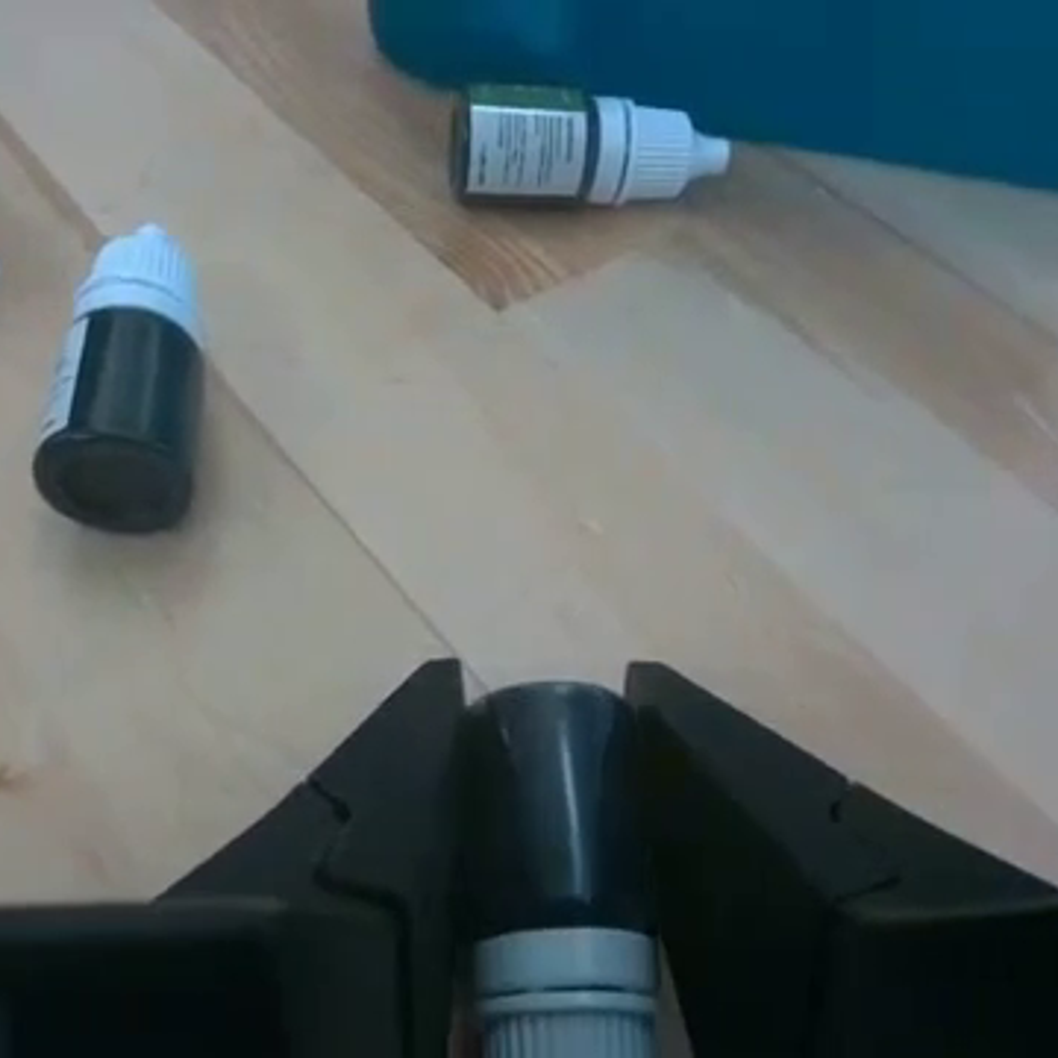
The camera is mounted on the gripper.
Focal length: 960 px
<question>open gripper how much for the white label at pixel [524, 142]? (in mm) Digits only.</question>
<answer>13</answer>
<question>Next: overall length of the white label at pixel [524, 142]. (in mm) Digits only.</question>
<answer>19</answer>
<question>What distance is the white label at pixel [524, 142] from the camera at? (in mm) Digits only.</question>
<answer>156</answer>
